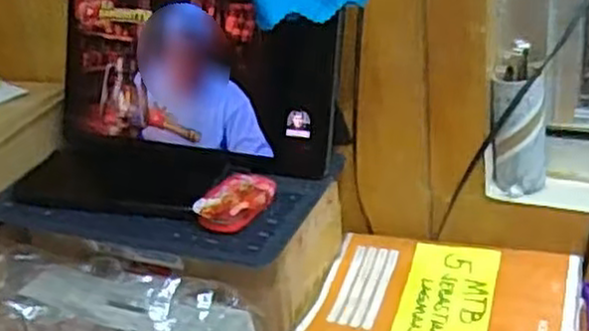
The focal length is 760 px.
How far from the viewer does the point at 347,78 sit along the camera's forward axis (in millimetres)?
621

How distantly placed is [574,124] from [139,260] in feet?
1.269

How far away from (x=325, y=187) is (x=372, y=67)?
0.359 ft

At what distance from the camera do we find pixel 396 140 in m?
0.663

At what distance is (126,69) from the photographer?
68.7 centimetres

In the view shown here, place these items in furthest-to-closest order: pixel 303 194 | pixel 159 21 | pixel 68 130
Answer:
pixel 68 130, pixel 159 21, pixel 303 194

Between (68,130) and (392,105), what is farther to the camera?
(68,130)

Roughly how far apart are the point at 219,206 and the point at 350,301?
0.144 m

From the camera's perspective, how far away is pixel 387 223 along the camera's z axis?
69.7 cm

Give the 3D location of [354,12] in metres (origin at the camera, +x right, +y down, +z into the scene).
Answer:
(0.046, -0.119, 0.588)

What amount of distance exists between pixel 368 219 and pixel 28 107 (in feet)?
1.109

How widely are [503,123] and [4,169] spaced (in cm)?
42.8

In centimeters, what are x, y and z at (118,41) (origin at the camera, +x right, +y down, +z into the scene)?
(-15.9, -11.2, 68.7)

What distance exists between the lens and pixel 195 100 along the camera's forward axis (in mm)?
662

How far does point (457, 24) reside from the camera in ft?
1.947

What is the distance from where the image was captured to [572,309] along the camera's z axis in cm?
59.3

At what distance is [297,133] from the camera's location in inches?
24.71

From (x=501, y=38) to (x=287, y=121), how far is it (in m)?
0.190

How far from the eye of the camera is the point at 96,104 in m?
0.718

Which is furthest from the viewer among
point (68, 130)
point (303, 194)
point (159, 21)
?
point (68, 130)

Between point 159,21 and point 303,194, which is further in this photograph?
point 159,21

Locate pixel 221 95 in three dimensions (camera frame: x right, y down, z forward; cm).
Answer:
(-6.2, -6.0, 65.2)

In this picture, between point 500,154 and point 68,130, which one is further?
point 68,130
